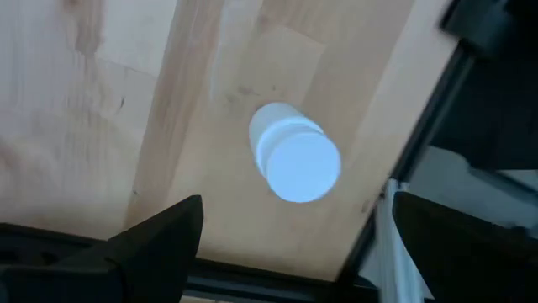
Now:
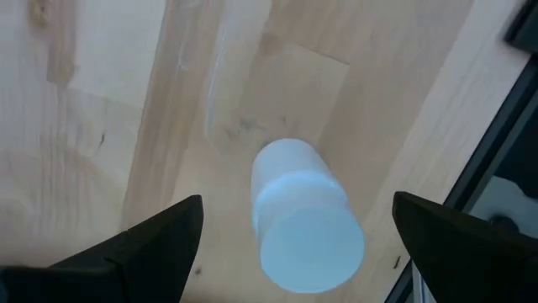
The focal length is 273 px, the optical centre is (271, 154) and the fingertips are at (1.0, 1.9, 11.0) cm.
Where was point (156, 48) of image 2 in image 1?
[171, 25]
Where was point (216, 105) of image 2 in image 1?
[219, 74]
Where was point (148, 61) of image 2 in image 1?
[164, 36]
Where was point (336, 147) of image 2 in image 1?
[316, 110]
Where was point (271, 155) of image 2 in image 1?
[264, 113]
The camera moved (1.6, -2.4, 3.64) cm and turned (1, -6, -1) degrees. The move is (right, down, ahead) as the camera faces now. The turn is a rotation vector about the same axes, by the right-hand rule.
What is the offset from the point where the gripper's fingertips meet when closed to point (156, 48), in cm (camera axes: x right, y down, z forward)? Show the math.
In image 1: (171, 25)
Lens distortion: small
With the camera's turn undone = (171, 25) rotated by (-1, 6, 1) degrees = (205, 33)
Disparity in x = 205 - 156 = 49 px
Pixels from centre = 205 - 271 = -66 px
Depth = (focal length * move right - pixels from centre * move ahead) / disparity = (273 * 1.6 - (-66) * 3.64) / 49 = (436.8 - (-240.24)) / 49 = 677.04 / 49 = 13.8 cm
Right of the camera = (x - centre x) * depth / focal length = (156 - 271) * 13.8 / 273 = -5.8 cm
Down from the camera = (y - centre y) * depth / focal length = (48 - 154) * 13.8 / 273 = -5.4 cm
From the fingertips = (right, down, depth) - fingertips = (-5.8, -5.4, 13.8) - (1.0, 1.9, 11.0) = (-6.8, -7.3, 2.8) cm
Between the fingers? no
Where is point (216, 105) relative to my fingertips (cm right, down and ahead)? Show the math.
In image 1: (219, 74)
Lens distortion: small
With the camera's turn undone = (219, 74) rotated by (-1, 6, 1) degrees = (250, 80)
Disparity in x = 250 - 216 = 34 px
Pixels from centre = 250 - 271 = -21 px
Depth = (focal length * move right - pixels from centre * move ahead) / disparity = (273 * 1.6 - (-21) * 3.64) / 34 = (436.8 - (-76.44)) / 34 = 513.24 / 34 = 15.1 cm
Right of the camera = (x - centre x) * depth / focal length = (216 - 271) * 15.1 / 273 = -3.0 cm
Down from the camera = (y - centre y) * depth / focal length = (105 - 154) * 15.1 / 273 = -2.7 cm
From the fingertips = (right, down, depth) - fingertips = (-3.0, -2.7, 15.1) - (1.0, 1.9, 11.0) = (-4.0, -4.6, 4.1) cm
Between the fingers? no
